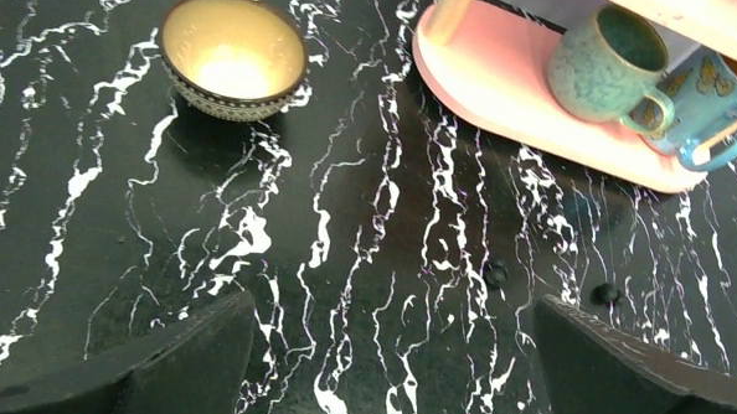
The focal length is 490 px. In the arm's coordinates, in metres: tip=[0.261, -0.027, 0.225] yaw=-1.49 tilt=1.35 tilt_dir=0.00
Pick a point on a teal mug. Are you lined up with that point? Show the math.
Teal mug: at (608, 63)
Where the gripper would land, going straight down: (285, 399)
Offset right in the picture: about 0.255 m
Offset up in the picture: about 0.310 m
Picture right, in the arm's axes = (cos(yaw), sin(yaw)) = (cos(-1.49), sin(-1.49)) = (0.081, -0.997)
Picture up, in the arm's axes = (-sin(yaw), cos(yaw)) = (0.997, 0.081)
Move = offset right * picture right + offset up * picture up = 0.255 * (0.081, -0.997) + 0.310 * (0.997, 0.081) = (0.330, -0.229) m
Target = tip + move = (0.261, -0.027) + (0.330, -0.229) = (0.591, -0.256) m
Length of the move = sqrt(0.330^2 + (-0.229)^2) = 0.402 m
Lined up (within 0.02 m)? 0.402 >= 0.02, so no
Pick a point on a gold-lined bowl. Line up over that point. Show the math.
Gold-lined bowl: at (236, 57)
Where the gripper would land, going straight down: (285, 399)
Offset right in the picture: about -0.076 m
Offset up in the picture: about 0.262 m
Picture right, in the arm's axes = (cos(yaw), sin(yaw)) = (cos(-1.49), sin(-1.49)) = (0.081, -0.997)
Picture up, in the arm's axes = (-sin(yaw), cos(yaw)) = (0.997, 0.081)
Move = offset right * picture right + offset up * picture up = -0.076 * (0.081, -0.997) + 0.262 * (0.997, 0.081) = (0.255, 0.097) m
Target = tip + move = (0.261, -0.027) + (0.255, 0.097) = (0.516, 0.070) m
Length of the move = sqrt(0.255^2 + 0.097^2) = 0.273 m
Lined up already (within 0.02 m)? 0.273 >= 0.02, so no
